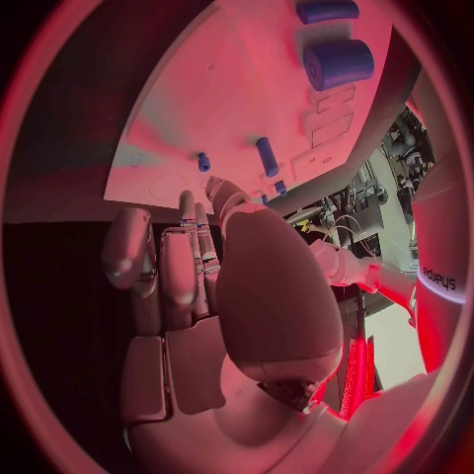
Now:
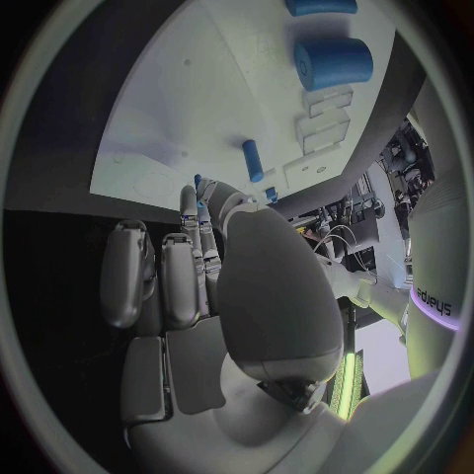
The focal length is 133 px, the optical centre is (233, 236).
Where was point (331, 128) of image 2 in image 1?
[336, 122]
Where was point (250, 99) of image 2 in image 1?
[264, 99]
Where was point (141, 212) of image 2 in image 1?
[155, 216]
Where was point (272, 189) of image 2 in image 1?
[280, 182]
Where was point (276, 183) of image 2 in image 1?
[284, 176]
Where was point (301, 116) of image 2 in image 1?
[309, 112]
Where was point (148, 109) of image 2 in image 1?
[169, 111]
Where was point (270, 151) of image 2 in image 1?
[280, 147]
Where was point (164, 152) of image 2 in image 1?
[182, 154]
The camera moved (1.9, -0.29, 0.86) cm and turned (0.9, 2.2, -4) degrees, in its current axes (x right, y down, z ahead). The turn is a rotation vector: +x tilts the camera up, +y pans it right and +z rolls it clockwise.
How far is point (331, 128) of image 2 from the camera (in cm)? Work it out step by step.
In image 1: (336, 122)
Lens distortion: too large to triangulate
Depth ~ 11.9 cm
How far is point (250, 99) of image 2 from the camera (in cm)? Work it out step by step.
In image 1: (264, 99)
Lens distortion: too large to triangulate
Depth ~ 10.0 cm
